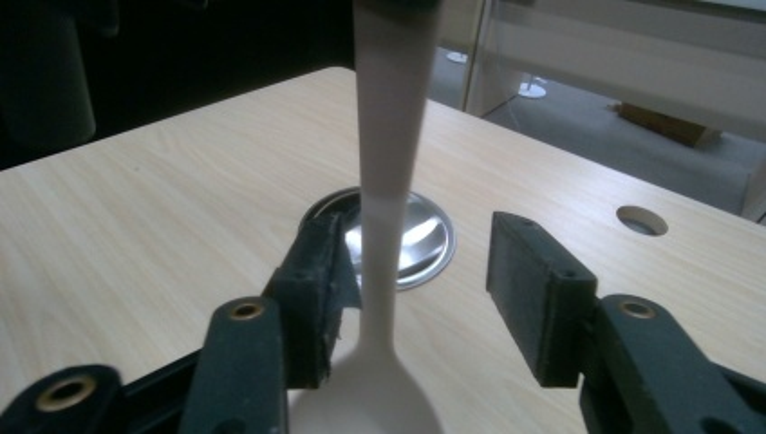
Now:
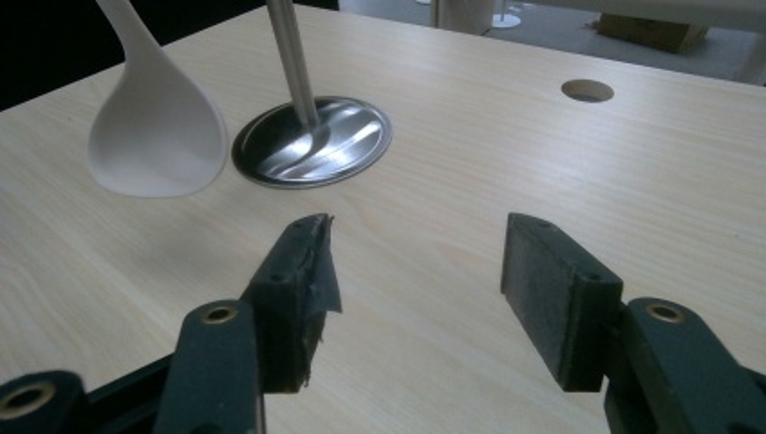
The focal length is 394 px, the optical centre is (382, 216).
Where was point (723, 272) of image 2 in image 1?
out of view
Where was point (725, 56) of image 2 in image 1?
[739, 158]
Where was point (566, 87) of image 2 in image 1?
[619, 211]
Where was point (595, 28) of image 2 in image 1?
[616, 110]
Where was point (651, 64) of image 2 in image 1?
[668, 154]
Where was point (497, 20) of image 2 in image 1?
[524, 89]
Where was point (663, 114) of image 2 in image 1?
[717, 260]
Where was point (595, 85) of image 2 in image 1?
[647, 213]
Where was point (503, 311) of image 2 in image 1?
out of view
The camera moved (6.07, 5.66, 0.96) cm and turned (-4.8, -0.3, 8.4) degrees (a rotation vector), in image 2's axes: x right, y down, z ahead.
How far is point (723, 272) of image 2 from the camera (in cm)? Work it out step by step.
In image 1: out of view, so can't triangulate
Estimated depth: about 23.4 cm
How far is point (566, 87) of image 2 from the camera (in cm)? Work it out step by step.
In image 1: (619, 211)
Lens distortion: small
Without the rotation = (619, 211) rotated by (4.8, 0.3, -8.4) degrees = (618, 143)
Shift in y = 143 - 87 = 56 px
Pixels from centre = 143 - 216 = -73 px
Depth = (focal length * move down - pixels from centre * move ahead) / shift = (394 * 5.66 - (-73) * 0.96) / 56 = (2230.04 - (-70.08)) / 56 = 2300.12 / 56 = 41.1 cm
